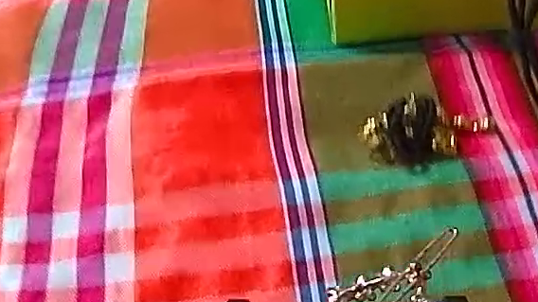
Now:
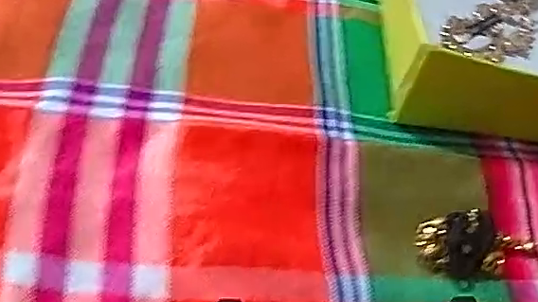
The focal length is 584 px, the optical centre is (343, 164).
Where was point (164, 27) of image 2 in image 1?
[124, 17]
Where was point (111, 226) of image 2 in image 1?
[85, 179]
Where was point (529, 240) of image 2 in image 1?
[487, 119]
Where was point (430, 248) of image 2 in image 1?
[376, 139]
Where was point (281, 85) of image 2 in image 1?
[229, 37]
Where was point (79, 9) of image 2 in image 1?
[51, 23]
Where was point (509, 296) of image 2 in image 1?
[468, 173]
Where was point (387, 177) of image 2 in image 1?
[332, 89]
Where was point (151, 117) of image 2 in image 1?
[115, 88]
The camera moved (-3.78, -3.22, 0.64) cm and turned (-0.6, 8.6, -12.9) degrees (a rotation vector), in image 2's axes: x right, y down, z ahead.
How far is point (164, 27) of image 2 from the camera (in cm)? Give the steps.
In image 1: (124, 17)
Lens distortion: too large to triangulate
Depth by eye ≈ 18.1 cm
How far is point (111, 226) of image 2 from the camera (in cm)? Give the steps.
In image 1: (85, 179)
Lens distortion: too large to triangulate
Depth by eye ≈ 13.9 cm
